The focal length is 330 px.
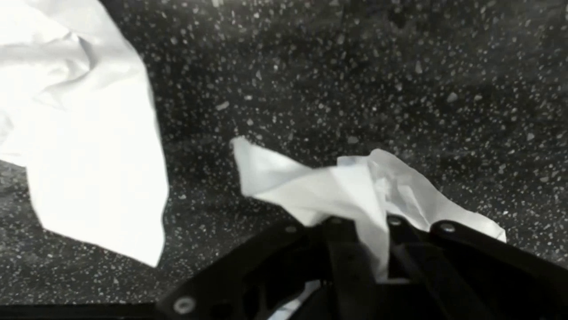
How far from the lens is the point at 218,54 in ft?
0.478

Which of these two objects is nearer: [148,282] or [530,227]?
[530,227]

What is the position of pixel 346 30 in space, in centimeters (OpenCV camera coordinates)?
(2.6, -5.5, 13.7)

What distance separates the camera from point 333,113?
0.154 metres

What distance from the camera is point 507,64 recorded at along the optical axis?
138 millimetres

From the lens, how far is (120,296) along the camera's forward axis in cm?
22.2

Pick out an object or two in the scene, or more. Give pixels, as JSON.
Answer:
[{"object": "loose paper", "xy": [98, 160]}]

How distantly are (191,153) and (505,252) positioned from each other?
0.140m

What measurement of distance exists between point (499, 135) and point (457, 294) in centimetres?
10.5

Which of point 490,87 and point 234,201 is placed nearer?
point 490,87

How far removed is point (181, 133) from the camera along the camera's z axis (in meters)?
0.165

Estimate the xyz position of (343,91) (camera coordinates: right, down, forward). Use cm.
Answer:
(2.7, -3.2, 14.8)

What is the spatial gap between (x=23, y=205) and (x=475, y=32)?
25.0 cm

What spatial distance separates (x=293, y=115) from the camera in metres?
0.156

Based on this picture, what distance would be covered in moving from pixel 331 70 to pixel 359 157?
45 mm

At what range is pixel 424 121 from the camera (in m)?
0.152

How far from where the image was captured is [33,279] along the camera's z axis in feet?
0.718
